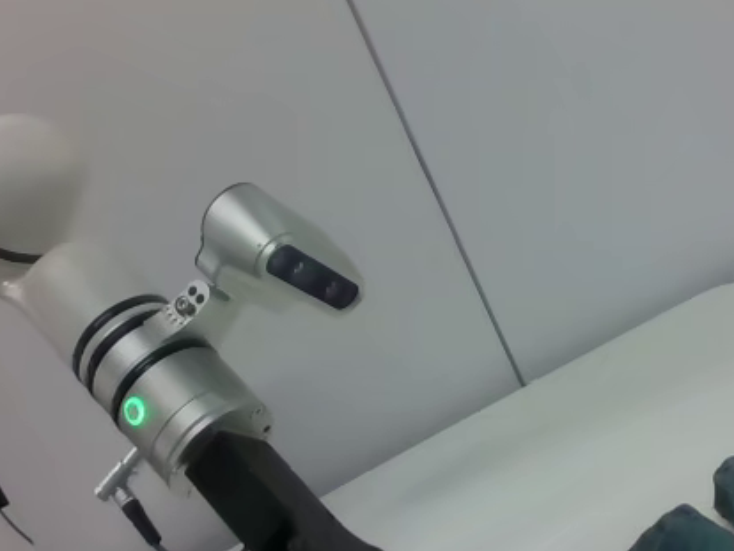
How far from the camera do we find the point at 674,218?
903 mm

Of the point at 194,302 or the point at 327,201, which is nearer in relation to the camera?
the point at 194,302

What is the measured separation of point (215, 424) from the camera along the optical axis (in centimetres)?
47.8

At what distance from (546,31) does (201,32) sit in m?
0.274

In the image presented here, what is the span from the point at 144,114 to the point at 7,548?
3.063ft

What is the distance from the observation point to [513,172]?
2.864ft

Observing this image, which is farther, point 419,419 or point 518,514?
point 419,419

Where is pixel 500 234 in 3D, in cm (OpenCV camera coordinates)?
(10.9, -3.3, 87.3)

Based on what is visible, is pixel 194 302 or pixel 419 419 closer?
pixel 194 302

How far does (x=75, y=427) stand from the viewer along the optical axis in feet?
2.650

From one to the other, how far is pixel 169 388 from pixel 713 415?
0.330 meters

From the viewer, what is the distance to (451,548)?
62.1 cm

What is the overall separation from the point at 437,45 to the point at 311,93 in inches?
4.25

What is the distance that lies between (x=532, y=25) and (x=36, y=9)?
37.4 cm

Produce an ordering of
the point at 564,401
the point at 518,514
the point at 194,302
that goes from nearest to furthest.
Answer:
the point at 194,302 < the point at 518,514 < the point at 564,401

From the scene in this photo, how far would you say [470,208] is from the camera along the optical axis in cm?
86.7

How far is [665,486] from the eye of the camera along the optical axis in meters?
0.569

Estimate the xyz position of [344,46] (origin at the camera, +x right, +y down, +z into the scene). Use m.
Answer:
(-0.016, -0.175, 0.840)

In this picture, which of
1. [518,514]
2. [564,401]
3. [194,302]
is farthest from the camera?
[564,401]

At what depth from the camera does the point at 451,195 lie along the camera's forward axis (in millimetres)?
863

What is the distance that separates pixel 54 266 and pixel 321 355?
329 millimetres

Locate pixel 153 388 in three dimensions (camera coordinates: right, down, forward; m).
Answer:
(-0.097, 0.052, 0.496)

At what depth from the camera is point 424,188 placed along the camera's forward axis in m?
0.858
